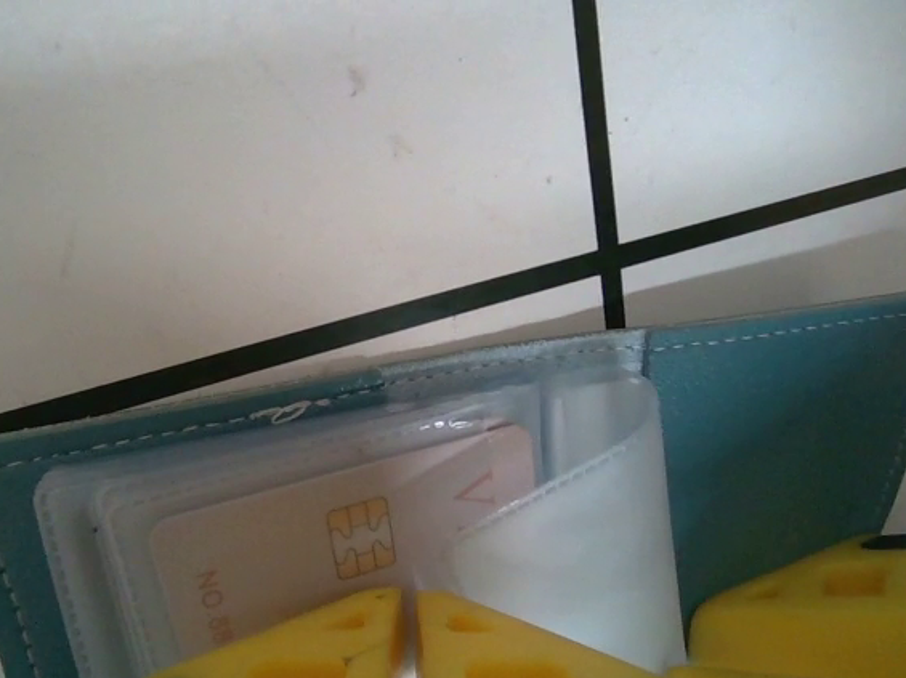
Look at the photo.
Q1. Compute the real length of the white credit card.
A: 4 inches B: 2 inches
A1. B

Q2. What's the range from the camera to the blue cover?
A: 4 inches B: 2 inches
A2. A

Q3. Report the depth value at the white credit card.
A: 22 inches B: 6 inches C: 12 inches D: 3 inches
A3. D

